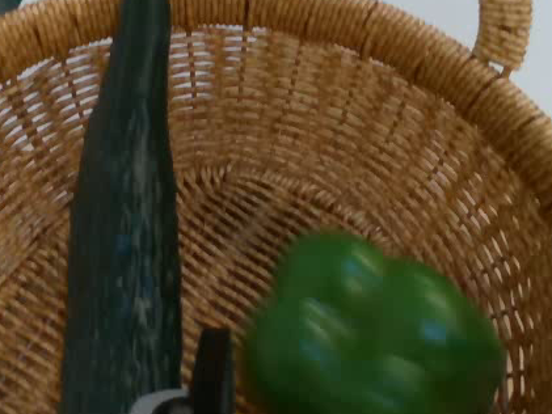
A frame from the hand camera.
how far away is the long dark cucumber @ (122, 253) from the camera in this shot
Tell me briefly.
9.2 inches from the camera.
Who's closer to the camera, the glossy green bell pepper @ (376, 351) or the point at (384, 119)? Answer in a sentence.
The glossy green bell pepper @ (376, 351) sits closer.
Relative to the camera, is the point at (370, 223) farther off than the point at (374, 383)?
yep
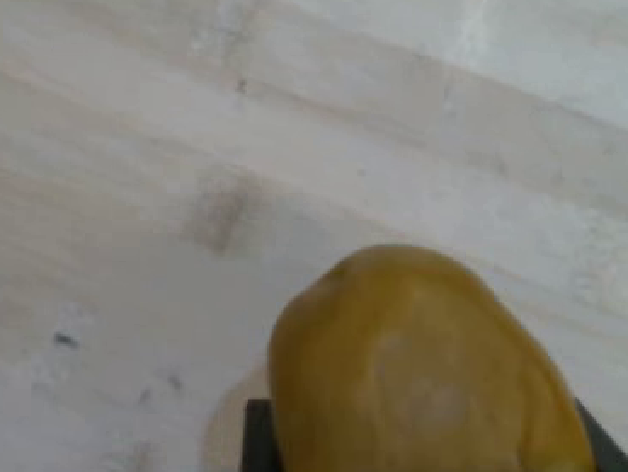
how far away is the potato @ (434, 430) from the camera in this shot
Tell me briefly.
5.7 inches from the camera.
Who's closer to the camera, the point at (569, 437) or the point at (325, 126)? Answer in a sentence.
The point at (569, 437) sits closer.
